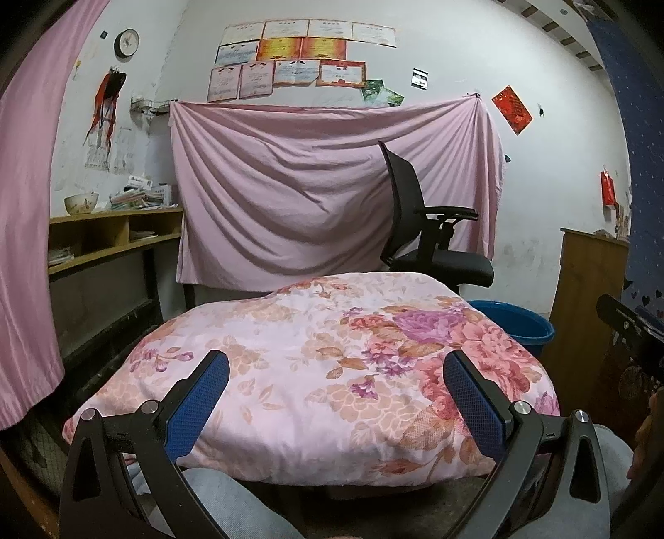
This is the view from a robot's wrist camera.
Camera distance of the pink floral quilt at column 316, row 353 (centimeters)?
I'd say 30.9 centimeters.
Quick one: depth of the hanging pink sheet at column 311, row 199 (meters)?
1.267 meters or so.
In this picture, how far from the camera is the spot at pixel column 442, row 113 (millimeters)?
It's roughly 1203 millimeters from the lens.
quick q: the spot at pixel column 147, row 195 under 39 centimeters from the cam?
No.
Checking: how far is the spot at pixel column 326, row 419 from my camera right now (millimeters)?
About 206 millimeters from the camera.
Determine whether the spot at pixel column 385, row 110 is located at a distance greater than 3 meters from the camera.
No.
